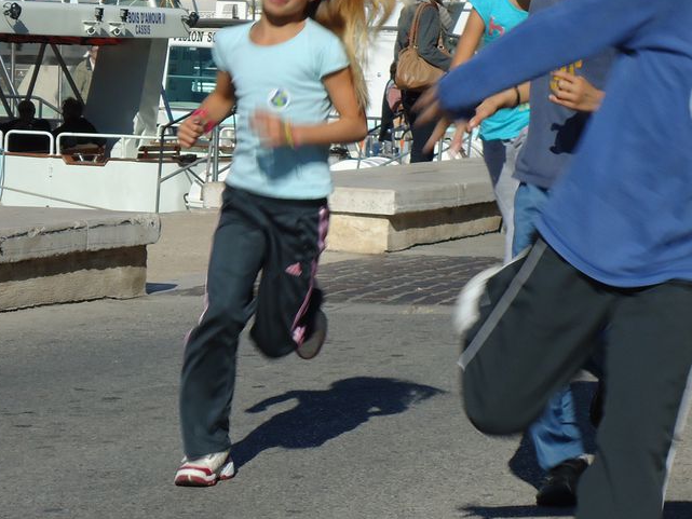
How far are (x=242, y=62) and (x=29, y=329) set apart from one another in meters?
3.68

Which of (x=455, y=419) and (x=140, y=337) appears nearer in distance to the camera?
(x=455, y=419)

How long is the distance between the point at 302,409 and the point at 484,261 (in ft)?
16.8

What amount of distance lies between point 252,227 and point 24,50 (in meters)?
17.4

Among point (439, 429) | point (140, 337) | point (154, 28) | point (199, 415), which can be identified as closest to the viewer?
point (199, 415)

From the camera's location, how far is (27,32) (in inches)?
832

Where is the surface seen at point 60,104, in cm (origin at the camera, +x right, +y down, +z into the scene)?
(-374, -204, 2270)

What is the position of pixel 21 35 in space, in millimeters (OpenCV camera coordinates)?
(-3998, -2762, 21267)

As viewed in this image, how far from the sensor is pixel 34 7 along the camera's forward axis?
21179 mm

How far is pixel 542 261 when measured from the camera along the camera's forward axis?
360 centimetres

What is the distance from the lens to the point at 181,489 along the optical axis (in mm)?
5477

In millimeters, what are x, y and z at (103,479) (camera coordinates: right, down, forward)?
(-780, 707, 5597)

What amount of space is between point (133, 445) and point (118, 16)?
55.8ft

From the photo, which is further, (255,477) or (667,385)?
(255,477)

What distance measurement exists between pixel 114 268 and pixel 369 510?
5.03 m

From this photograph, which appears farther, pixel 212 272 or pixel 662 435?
pixel 212 272

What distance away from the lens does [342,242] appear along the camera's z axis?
40.4 ft

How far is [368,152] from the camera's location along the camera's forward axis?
20097 mm

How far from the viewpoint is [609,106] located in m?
3.54

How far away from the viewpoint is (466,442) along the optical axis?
244 inches

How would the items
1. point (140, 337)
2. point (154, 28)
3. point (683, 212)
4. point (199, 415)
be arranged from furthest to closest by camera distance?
point (154, 28), point (140, 337), point (199, 415), point (683, 212)

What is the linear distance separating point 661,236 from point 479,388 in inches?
19.7

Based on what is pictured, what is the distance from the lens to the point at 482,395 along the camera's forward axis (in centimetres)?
362
